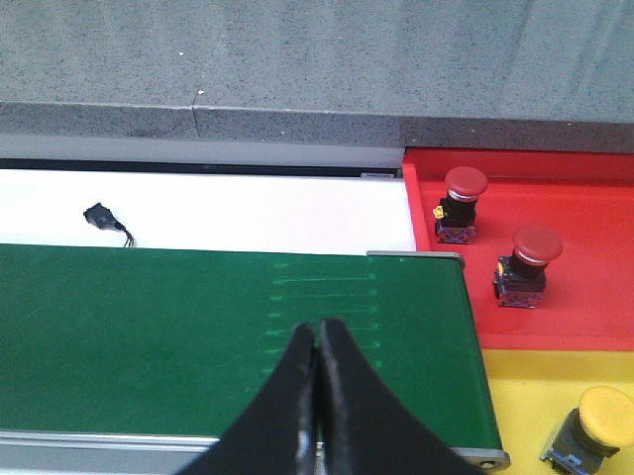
right of the claw: the red-capped button at (538, 244)? Return a boolean.
true
Gripper needs to face the yellow button at (606, 410). What's the shift across and up/down? Tell me briefly.
17.7 cm right and 14.0 cm down should do it.
From the wrist camera, does the small black connector at (100, 217) show up left or right of the gripper? Tell me briefly.
It's left for the small black connector at (100, 217).
How far must the end effector move forward until its tips are level with the yellow button at (606, 410)? Tell me briefly.
14.0 cm in the pointing direction.
In the direction the gripper is pointing, how far off is the red-capped button at (538, 244)? Tell me briefly.
Around 26.1 cm forward.
The small black connector at (100, 217): how far in front of the fingers, along the direction the hand points? Tell me briefly.
Close to 37.8 cm.
